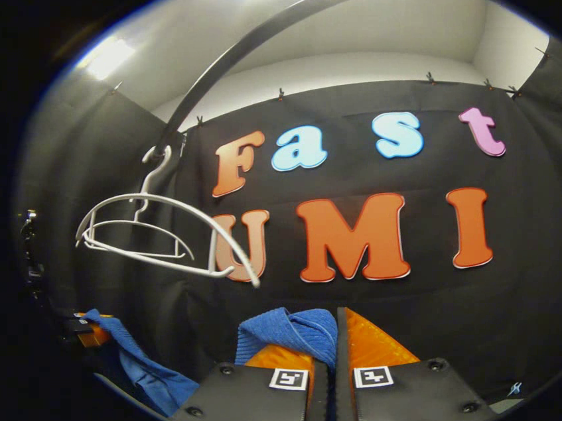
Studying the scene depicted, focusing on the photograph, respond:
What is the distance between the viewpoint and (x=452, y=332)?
44.3cm

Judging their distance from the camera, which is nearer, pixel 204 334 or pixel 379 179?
pixel 379 179

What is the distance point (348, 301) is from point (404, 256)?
26.3 cm

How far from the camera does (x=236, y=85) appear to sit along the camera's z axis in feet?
5.510

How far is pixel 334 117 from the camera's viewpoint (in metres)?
0.859

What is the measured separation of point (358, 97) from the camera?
83.9 centimetres

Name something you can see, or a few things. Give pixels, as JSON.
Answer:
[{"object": "blue garment", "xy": [292, 328]}, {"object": "curved rail", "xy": [262, 32]}]

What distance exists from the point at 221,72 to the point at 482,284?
911mm

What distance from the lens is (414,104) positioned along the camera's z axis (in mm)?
709

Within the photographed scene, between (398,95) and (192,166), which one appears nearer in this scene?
(398,95)

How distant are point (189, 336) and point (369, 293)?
0.977 meters

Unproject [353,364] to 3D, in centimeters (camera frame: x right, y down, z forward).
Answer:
(2.7, 7.8, 6.7)

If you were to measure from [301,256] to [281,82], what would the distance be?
1.602 metres

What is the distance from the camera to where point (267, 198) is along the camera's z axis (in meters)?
0.888

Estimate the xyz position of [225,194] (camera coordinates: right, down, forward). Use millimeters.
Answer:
(-265, -85, 993)

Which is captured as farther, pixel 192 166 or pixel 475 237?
pixel 192 166

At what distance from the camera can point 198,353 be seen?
86.0 cm

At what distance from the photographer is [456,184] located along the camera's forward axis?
0.570m
